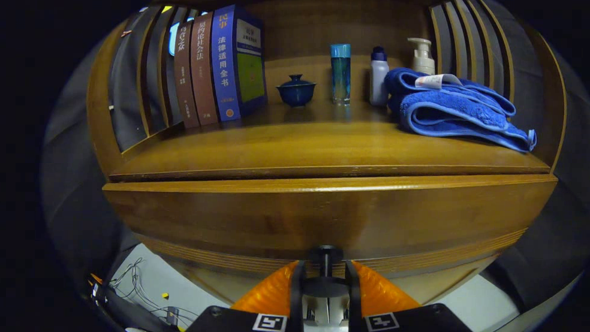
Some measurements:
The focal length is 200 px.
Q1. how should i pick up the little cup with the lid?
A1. gently, keeping it upright so the lid stays on

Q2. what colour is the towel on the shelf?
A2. the towel is blue.

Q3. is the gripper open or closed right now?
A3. the gripper is open, with its two orange fingers apart.

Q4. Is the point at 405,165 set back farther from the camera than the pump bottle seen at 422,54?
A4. no

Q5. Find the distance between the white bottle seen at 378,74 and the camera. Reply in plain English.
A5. It's about 29.8 cm away.

